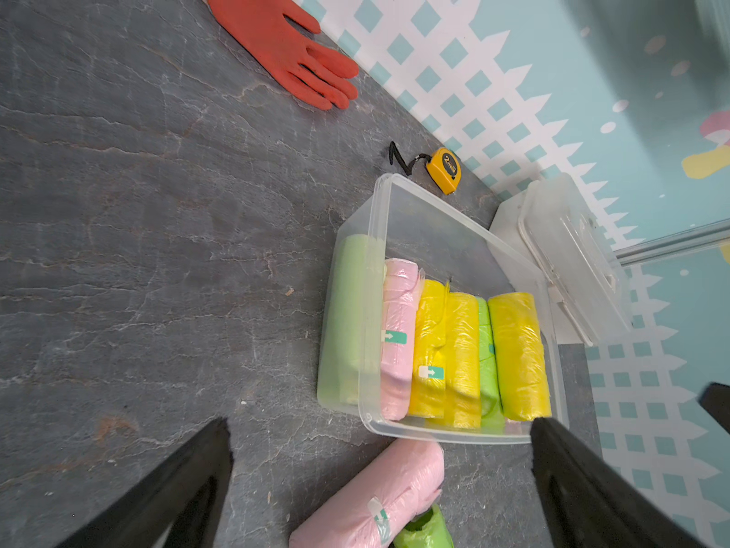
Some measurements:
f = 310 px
- Scrolling through this picture from its lower end, which of the pink roll at [393, 492] or the yellow tape measure do you come across first? Answer in JSON.
- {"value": "the pink roll"}
- If the image were displayed upside down on a monitor, which of the yellow tape measure or the pink roll at [393, 492] would a viewer see further down the screen? Answer in JSON.
- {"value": "the yellow tape measure"}
- Suppose the pink roll at [393, 492] leans over sideways onto the yellow roll at [524, 385]. Which side of the pink roll at [393, 492] should be propped, left or right, camera's view? Answer in JSON.
- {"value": "right"}
- If this image were rotated 180 degrees, which side of the gripper would the yellow tape measure be on, left or right? Answer in JSON.
- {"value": "left"}
- After turning the image a quarter turn counterclockwise, would the pink roll at [393, 492] sit below or above the yellow roll at [524, 385]? Answer in JSON.
- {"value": "below"}
